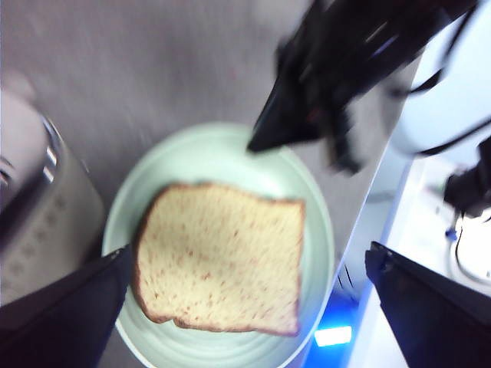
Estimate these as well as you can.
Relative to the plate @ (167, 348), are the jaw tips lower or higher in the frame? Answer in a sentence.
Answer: The jaw tips are higher in the frame.
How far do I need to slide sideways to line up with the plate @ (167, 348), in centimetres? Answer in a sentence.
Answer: The left/right gap between the gripper fingers and the plate @ (167, 348) measures 1.3cm left.
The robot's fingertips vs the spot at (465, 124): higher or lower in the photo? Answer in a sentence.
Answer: In the photo, the robot's fingertips appear lower than the spot at (465, 124).
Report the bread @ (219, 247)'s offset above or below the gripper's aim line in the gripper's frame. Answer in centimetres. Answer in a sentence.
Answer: The gripper's vertical error to the bread @ (219, 247), expressed in its own frame, is 7.5cm down.
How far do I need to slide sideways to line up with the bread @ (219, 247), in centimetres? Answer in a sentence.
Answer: The left/right gap between the gripper fingers and the bread @ (219, 247) measures 2.6cm left.
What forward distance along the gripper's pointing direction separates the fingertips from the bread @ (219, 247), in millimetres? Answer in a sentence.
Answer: In the gripper's forward direction, the gap from the tips to the bread @ (219, 247) measures 132mm.
